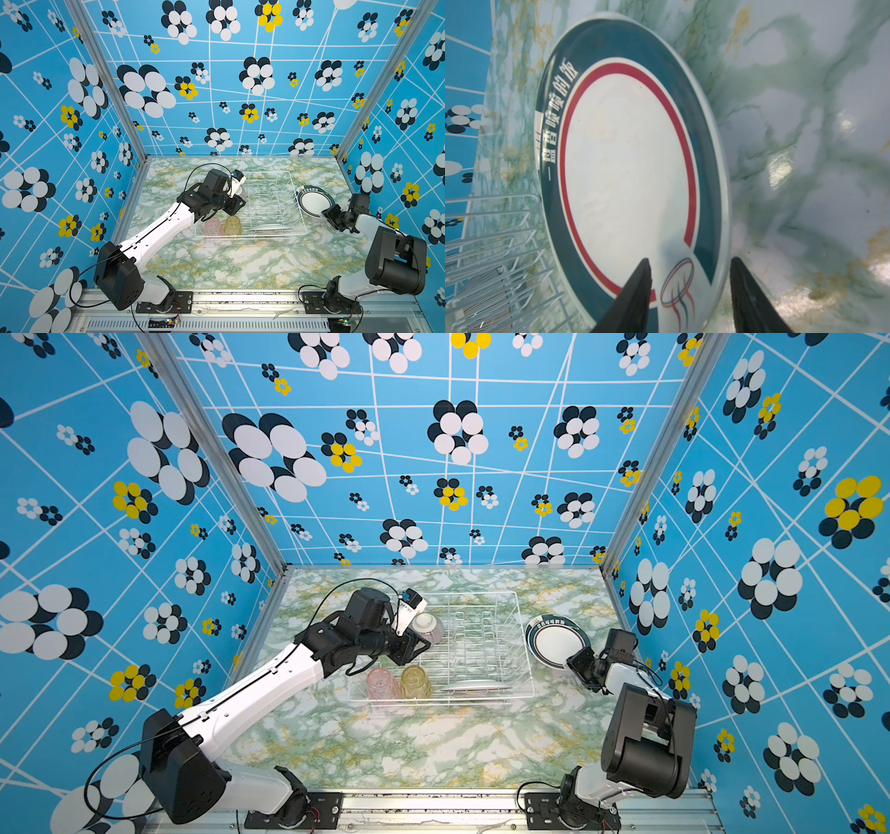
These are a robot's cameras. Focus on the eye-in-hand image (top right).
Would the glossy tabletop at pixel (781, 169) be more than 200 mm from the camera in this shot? No.
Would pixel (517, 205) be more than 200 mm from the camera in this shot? Yes.
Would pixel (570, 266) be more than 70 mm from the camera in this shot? Yes.
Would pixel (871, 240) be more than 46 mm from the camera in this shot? Yes.
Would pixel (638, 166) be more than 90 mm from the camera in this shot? Yes.
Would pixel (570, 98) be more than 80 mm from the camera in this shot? Yes.
